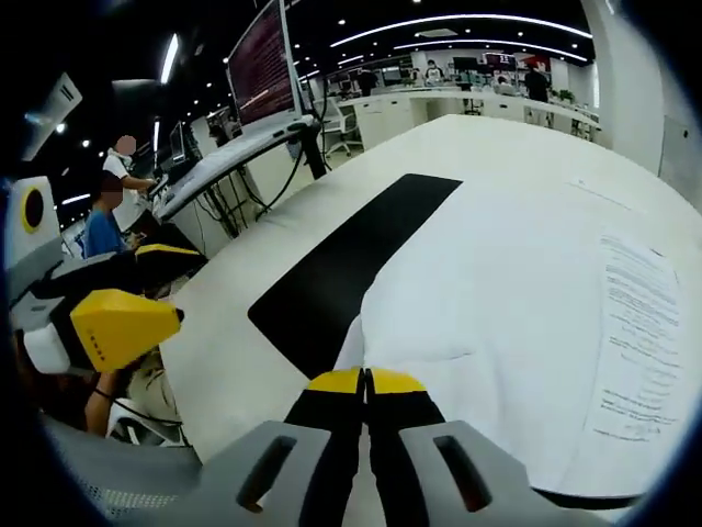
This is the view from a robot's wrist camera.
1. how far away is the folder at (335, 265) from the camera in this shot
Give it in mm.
232 millimeters
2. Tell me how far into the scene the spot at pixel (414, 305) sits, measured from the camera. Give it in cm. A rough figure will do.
17 centimeters
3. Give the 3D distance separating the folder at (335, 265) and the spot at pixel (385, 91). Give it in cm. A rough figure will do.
455 centimeters
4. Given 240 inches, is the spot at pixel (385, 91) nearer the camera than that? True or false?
true
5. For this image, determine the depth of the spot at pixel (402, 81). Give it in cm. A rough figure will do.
398 centimeters
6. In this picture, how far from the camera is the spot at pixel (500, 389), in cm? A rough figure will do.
11 centimeters
